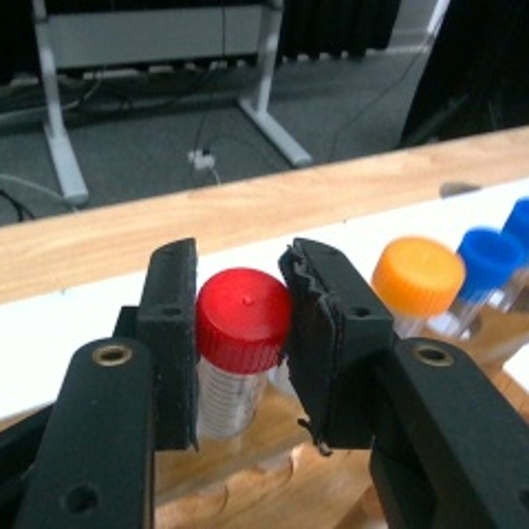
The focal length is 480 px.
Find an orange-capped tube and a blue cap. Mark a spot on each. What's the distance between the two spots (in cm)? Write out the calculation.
Orange-capped tube: pixel (417, 281), depth ~ 11.9 cm
Blue cap: pixel (488, 250), depth ~ 13.8 cm
Offset in the image plane ~ 3.1 cm
Depth offset = 13.8 - 11.9 = 1.9 cm
Distance = sqrt(offset in the image plane**2 + depth offset**2) = sqrt(3.1**2 + 1.9**2) = 3.6 cm
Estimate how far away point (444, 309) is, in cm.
12.5
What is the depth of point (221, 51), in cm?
164.8
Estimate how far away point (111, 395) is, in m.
0.062
